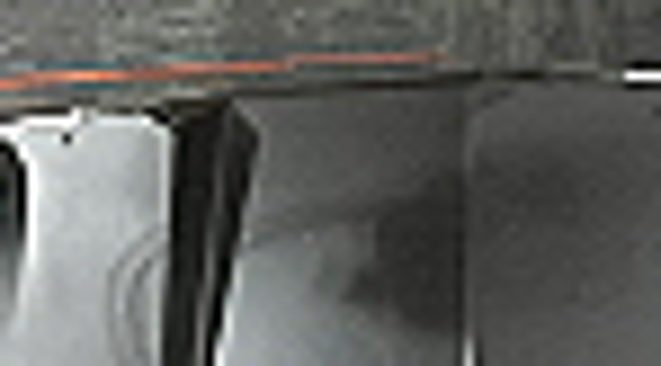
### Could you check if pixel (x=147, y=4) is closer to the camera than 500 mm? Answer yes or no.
No

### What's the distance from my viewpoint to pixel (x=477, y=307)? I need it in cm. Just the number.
39.0

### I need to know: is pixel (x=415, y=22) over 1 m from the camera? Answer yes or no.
No

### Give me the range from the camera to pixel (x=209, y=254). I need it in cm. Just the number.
50.1

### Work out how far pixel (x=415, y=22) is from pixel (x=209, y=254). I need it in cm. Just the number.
30.6

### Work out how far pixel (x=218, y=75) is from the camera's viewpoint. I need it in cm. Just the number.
78.0

